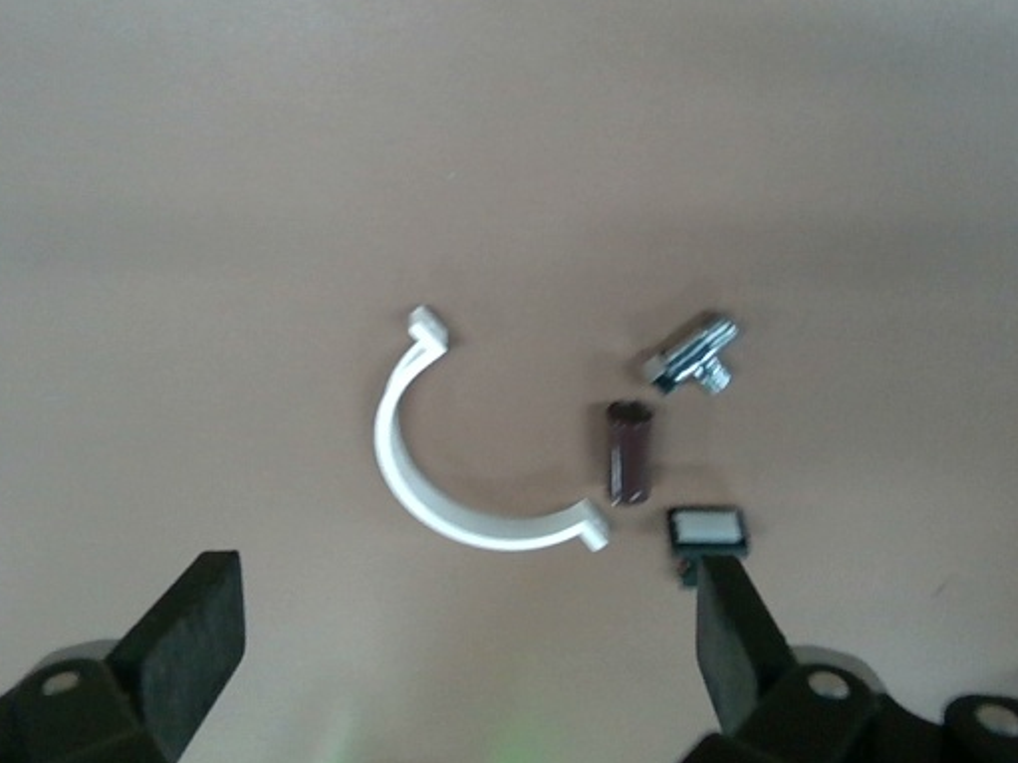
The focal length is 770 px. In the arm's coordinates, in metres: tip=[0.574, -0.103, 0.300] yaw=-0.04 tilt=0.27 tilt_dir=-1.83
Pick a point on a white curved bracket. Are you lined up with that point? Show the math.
White curved bracket: pixel (505, 534)
Going straight down, the gripper lands at: (530, 230)
Offset right in the picture ≈ -0.020 m
Offset up in the picture ≈ -0.208 m
Picture right, in the arm's axes = (cos(yaw), sin(yaw)) = (cos(-0.04), sin(-0.04)) = (0.999, -0.040)
Picture up, in the arm's axes = (-sin(yaw), cos(yaw)) = (0.040, 0.999)
Move = offset right × picture right + offset up × picture up = -0.020 × (0.999, -0.040) + (-0.208) × (0.040, 0.999) = (-0.028, -0.207) m
New position = tip + move = (0.574, -0.103) + (-0.028, -0.207) = (0.546, -0.310) m
Length of the move = √((-0.028)² + (-0.207)²) = 0.209 m
Lined up (within 0.02 m)? 0.209 ≥ 0.02, so no
